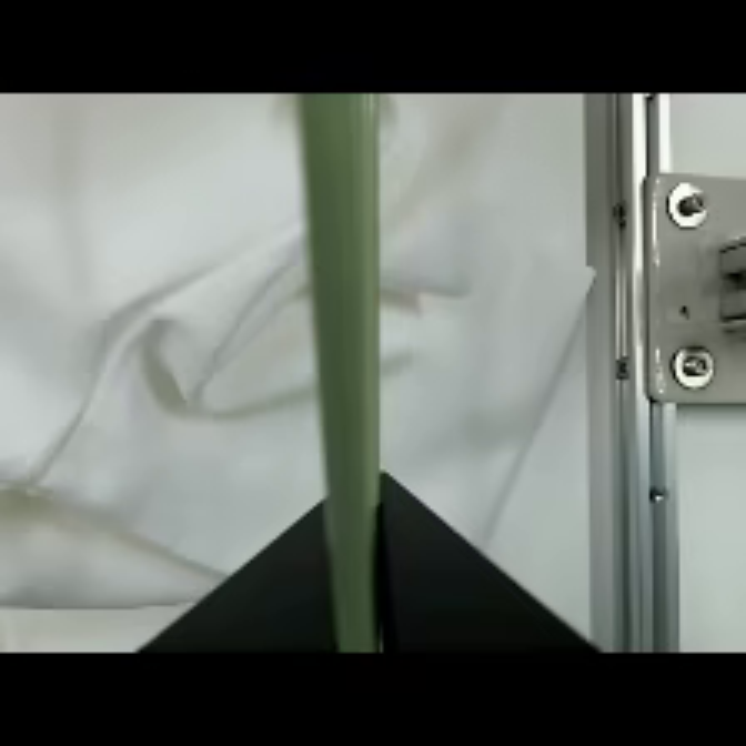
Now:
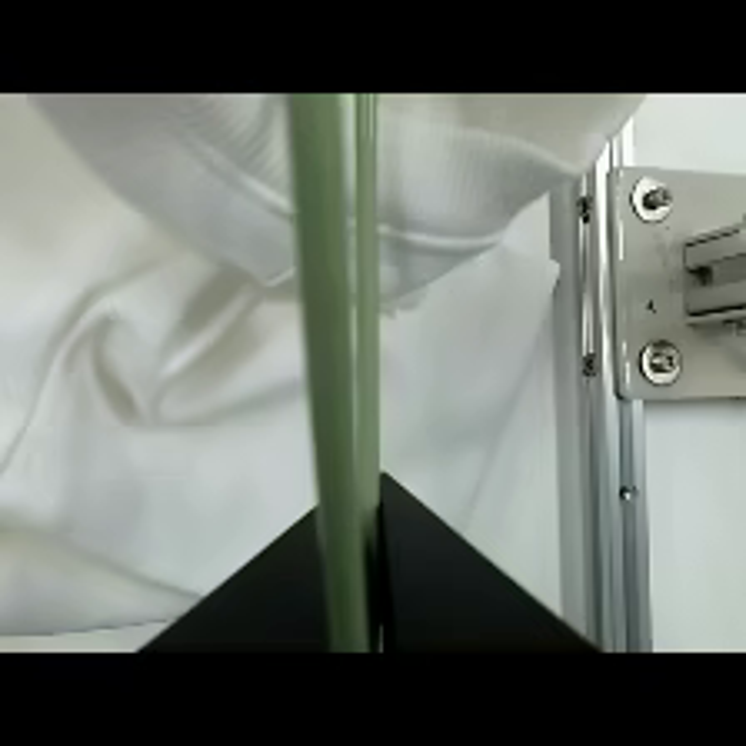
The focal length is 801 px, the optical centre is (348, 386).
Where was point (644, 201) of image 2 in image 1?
[680, 208]
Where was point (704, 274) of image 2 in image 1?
[739, 279]
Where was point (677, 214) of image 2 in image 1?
[714, 220]
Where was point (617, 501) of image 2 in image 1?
[647, 503]
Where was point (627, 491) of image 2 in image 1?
[658, 493]
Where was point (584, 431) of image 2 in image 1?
[616, 433]
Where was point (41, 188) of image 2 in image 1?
[97, 192]
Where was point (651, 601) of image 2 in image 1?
[681, 603]
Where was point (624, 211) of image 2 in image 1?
[660, 218]
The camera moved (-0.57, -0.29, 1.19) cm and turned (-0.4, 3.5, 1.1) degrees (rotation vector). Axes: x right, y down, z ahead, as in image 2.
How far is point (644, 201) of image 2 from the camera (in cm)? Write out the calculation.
Same point in image 1: (680, 208)
Lens distortion: small
Without the rotation = (680, 208) rotated by (0.4, -3.5, -1.1) degrees = (621, 201)
Disparity in x = 621 - 644 = -23 px
Pixels from centre = 621 - 348 = 273 px
Depth = (focal length * move right - pixels from centre * move ahead) / disparity = (801 * (-0.57) - 273 * 1.19) / (-23) = (-456.57 - 324.87) / (-23) = -781.44 / (-23) = 34.0 cm
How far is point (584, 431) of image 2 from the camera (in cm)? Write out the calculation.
Same point in image 1: (616, 433)
Lens distortion: small
Without the rotation = (616, 433) rotated by (0.4, -3.5, -1.1) degrees = (563, 422)
Disparity in x = 563 - 584 = -21 px
Pixels from centre = 563 - 348 = 215 px
Depth = (focal length * move right - pixels from centre * move ahead) / disparity = (801 * (-0.57) - 215 * 1.19) / (-21) = (-456.57 - 255.85) / (-21) = -712.42 / (-21) = 33.9 cm
